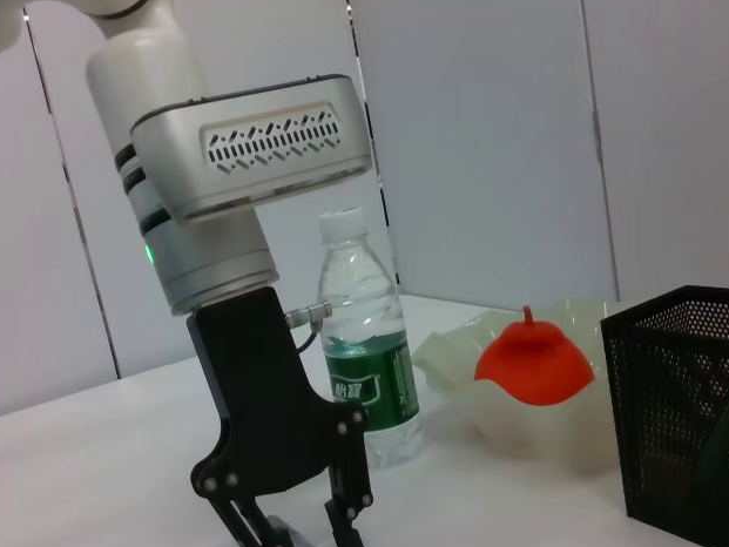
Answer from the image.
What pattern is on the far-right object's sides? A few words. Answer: Small holes in a mesh
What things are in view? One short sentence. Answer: A robot arm with a black gripper, a water bottle, a pale wavy-edged bowl, a red object with a stem-like tip, and a black mesh container on a white table.
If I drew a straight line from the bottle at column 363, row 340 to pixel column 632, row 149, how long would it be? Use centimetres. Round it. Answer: 33 cm
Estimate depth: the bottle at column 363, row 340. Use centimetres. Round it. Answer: 48 cm
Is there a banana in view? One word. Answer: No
